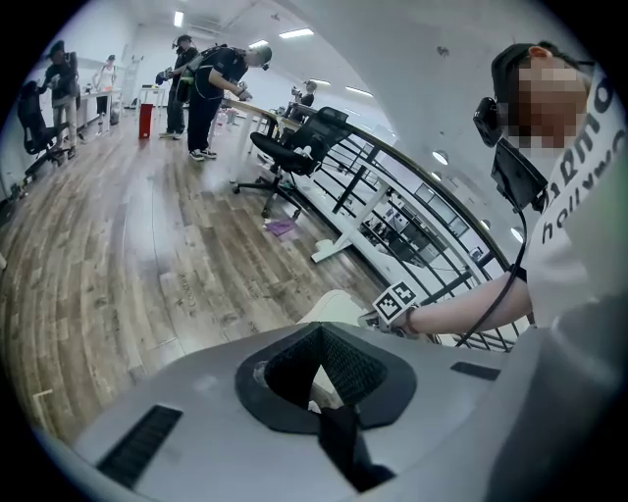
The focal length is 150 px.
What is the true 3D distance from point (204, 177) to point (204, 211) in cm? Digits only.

56.7

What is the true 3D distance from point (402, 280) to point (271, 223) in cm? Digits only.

110.0

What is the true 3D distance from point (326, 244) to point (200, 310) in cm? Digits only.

101.8

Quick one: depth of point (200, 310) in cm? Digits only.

56.1

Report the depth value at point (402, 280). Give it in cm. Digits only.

35.7

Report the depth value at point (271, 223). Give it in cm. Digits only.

121.1

